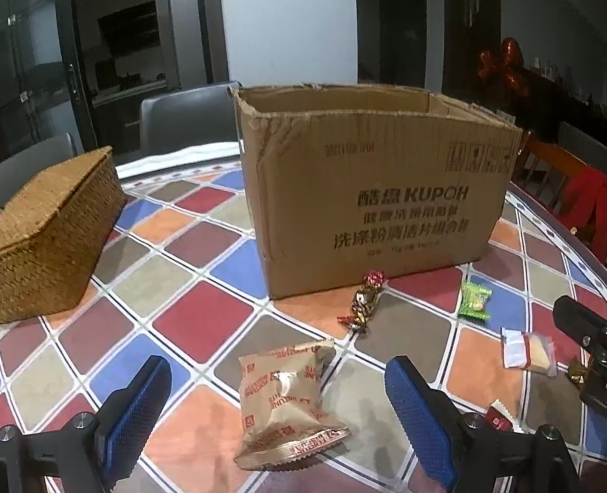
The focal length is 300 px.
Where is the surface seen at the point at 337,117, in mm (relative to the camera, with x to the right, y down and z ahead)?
(21, -76, 165)

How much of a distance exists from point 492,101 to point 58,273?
10.054 feet

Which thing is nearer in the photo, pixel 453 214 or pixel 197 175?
pixel 453 214

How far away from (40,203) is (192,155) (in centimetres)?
36.9

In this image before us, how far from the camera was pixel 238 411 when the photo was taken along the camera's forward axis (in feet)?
0.557

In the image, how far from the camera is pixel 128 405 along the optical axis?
0.224ft

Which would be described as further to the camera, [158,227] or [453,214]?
[158,227]

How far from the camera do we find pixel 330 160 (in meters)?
0.181

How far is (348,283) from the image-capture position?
25.6cm

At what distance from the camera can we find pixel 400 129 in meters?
0.178

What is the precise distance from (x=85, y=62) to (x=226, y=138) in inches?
128.57

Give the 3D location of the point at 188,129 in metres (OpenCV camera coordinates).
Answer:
(-0.374, -0.400, 0.903)

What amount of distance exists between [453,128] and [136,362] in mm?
292

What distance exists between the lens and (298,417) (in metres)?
0.137

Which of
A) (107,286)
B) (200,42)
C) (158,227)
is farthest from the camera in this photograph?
(200,42)

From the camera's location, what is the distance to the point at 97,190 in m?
0.316

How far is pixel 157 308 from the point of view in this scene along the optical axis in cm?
24.0

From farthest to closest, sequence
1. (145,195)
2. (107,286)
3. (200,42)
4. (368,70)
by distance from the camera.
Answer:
(368,70)
(200,42)
(145,195)
(107,286)

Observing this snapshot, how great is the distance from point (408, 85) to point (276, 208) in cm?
317.5

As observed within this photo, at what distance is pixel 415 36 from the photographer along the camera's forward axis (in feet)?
7.395

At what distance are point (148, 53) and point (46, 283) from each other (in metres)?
3.656

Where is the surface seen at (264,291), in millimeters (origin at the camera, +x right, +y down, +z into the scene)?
(-34, 39, 258)

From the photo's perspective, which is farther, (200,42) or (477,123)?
(200,42)
